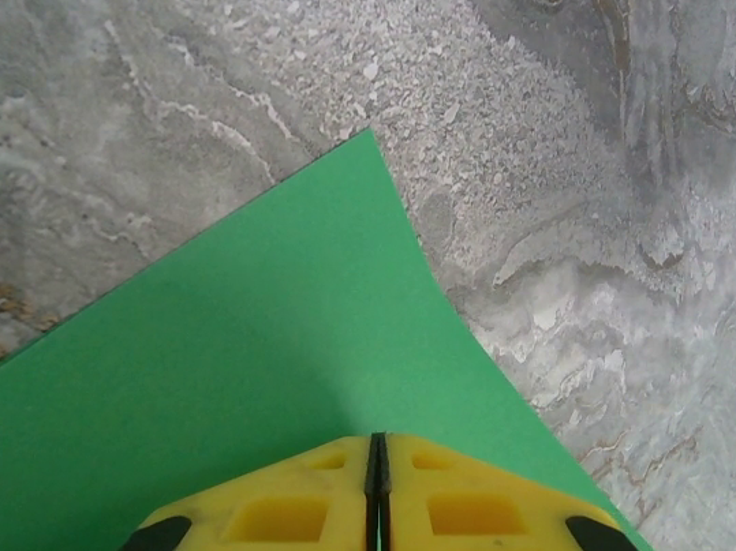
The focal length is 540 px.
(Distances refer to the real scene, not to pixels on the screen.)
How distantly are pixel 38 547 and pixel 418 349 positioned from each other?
0.068 m

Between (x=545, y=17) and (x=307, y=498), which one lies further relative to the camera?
(x=545, y=17)

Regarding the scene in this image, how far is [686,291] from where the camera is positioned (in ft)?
0.679

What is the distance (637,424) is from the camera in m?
0.181

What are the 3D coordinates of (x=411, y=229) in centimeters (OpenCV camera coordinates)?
(0.9, -0.9, 10.5)

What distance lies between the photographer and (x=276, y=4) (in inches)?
3.30

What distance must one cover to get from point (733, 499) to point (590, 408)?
0.539 ft

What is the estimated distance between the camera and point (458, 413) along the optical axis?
117 millimetres

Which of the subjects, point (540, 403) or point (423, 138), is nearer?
point (423, 138)

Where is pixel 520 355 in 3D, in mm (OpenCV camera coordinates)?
(38, 20, 133)

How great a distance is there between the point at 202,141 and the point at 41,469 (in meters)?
0.047

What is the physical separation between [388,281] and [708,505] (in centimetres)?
21.9

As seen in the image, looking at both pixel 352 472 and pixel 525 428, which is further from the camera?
pixel 525 428

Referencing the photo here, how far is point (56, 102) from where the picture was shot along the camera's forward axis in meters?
0.065

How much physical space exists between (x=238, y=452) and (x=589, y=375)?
113 mm

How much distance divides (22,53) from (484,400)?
0.106 metres

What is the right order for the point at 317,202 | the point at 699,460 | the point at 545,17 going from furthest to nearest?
the point at 699,460
the point at 545,17
the point at 317,202

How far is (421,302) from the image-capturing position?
0.351 feet

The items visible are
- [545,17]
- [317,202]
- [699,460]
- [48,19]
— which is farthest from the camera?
[699,460]

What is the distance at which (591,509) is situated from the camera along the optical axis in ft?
0.213

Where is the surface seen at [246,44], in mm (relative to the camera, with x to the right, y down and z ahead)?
(-19, -35, 81)

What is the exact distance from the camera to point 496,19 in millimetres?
121

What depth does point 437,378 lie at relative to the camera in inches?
4.39
